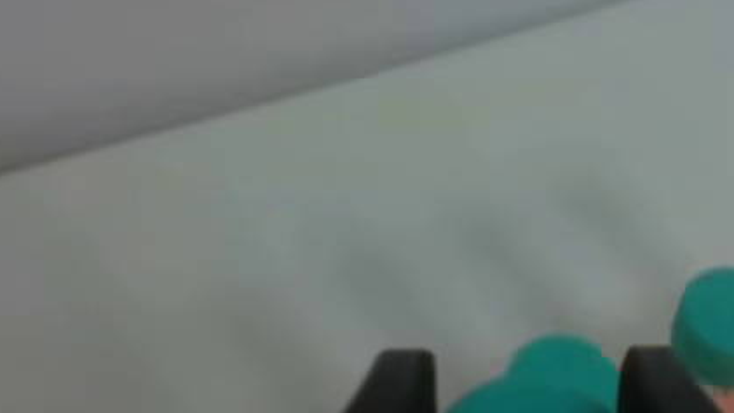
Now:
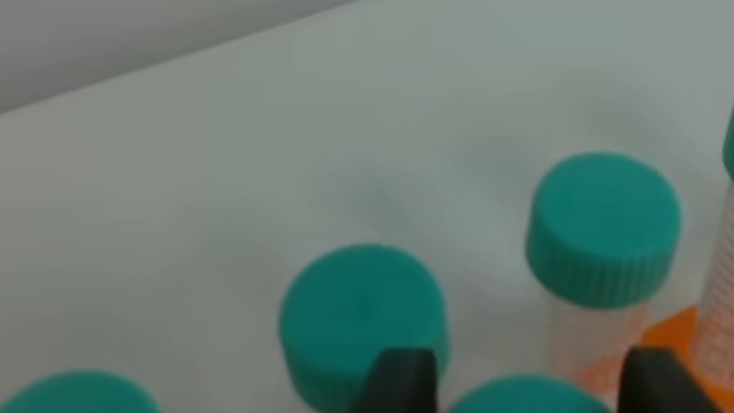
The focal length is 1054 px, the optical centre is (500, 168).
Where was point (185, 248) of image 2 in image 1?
[204, 306]
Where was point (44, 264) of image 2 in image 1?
[77, 312]
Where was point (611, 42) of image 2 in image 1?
[602, 132]
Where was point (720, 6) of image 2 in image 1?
[705, 102]
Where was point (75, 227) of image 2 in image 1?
[106, 279]
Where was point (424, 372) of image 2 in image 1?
on the gripper
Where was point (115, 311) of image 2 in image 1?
[139, 361]
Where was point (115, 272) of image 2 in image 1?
[140, 325]
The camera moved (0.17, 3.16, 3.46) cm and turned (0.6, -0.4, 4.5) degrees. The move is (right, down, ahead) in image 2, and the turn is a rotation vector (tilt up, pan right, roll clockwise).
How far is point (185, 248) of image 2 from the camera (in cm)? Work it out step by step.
Match in image 1: (204, 306)
Lens distortion: small
Corrected for the turn = (204, 306) rotated by (-0.6, 0.4, -4.5) degrees = (224, 339)
Parallax in y = 339 - 248 = 91 px
Pixels from centre = 339 - 168 = 171 px
Depth = (focal length * move down - pixels from centre * move ahead) / parallax = (1054 * 3.16 - 171 * 3.46) / 91 = (3330.64 - 591.66) / 91 = 2738.98 / 91 = 30.1 cm
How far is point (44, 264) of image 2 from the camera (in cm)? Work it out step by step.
Match in image 1: (77, 312)
Lens distortion: small
Corrected for the turn = (77, 312) rotated by (-0.6, 0.4, -4.5) degrees = (98, 355)
Parallax in y = 355 - 264 = 91 px
Pixels from centre = 355 - 168 = 187 px
Depth = (focal length * move down - pixels from centre * move ahead) / parallax = (1054 * 3.16 - 187 * 3.46) / 91 = (3330.64 - 647.02) / 91 = 2683.62 / 91 = 29.5 cm
